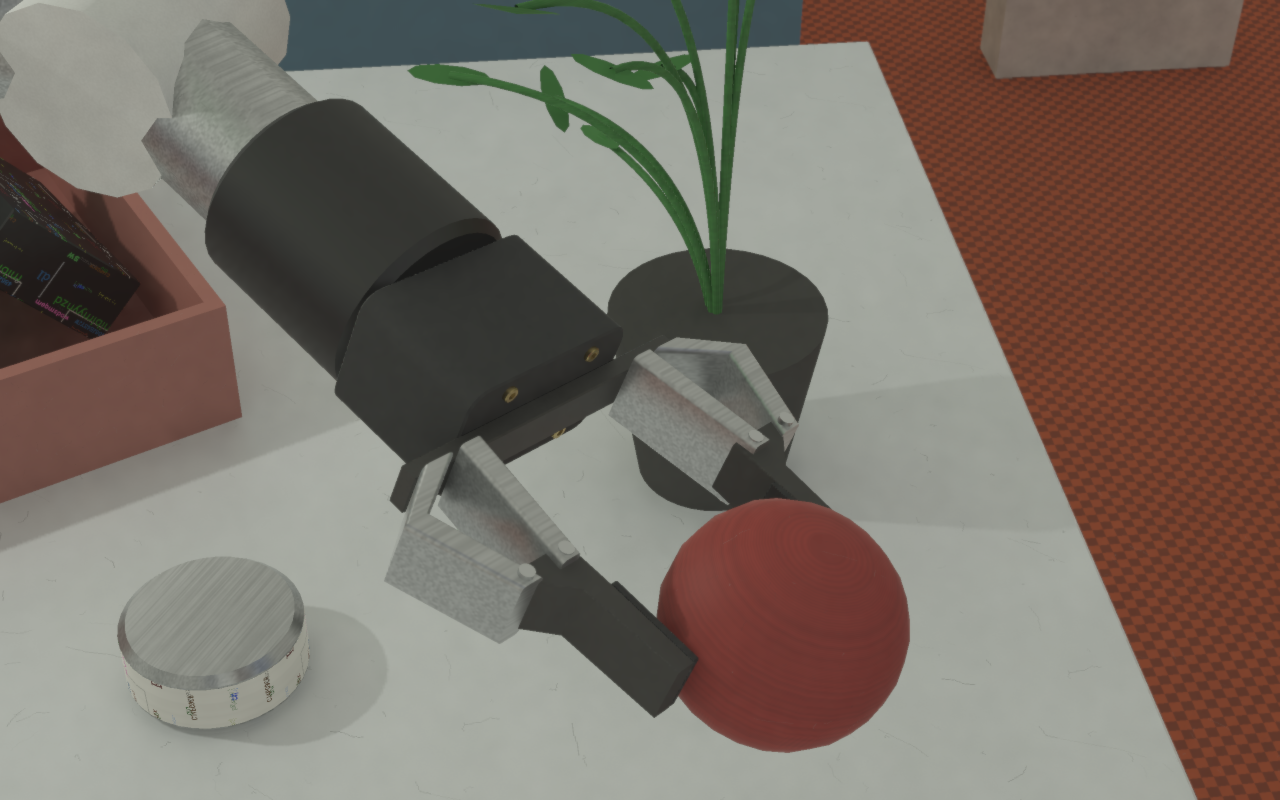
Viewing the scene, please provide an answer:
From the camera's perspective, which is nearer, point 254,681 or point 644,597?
point 254,681

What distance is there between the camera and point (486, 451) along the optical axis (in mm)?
531

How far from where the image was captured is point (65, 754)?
35.29 inches

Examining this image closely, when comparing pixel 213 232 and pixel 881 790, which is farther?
pixel 881 790

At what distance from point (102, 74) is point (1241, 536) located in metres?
1.649

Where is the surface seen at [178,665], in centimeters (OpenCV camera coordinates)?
(-20.6, 11.9, 89.2)

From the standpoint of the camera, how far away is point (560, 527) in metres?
1.016

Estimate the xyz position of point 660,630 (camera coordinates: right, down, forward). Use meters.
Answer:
(0.005, 0.059, 0.510)

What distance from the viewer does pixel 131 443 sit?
1.050 m

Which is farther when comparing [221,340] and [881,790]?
[221,340]

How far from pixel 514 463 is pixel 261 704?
210mm

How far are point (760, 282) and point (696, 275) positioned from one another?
3.3 centimetres

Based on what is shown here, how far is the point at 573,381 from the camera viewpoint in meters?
0.572

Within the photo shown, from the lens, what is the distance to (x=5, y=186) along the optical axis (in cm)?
108.7

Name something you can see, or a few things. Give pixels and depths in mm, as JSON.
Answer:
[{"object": "can", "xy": [214, 642], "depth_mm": 903}]

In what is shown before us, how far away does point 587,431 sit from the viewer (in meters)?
1.076

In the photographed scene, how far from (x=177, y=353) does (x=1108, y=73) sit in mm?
1984

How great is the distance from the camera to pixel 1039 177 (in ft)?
8.363
